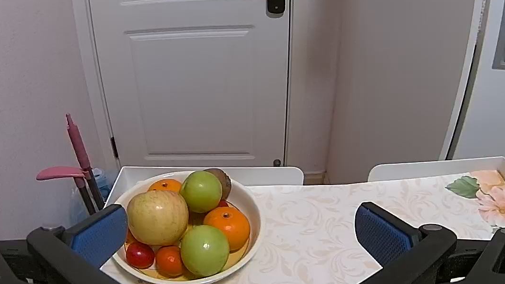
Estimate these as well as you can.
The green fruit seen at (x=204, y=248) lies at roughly 0.342 meters from the camera.
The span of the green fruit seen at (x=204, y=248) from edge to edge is 0.051 meters.
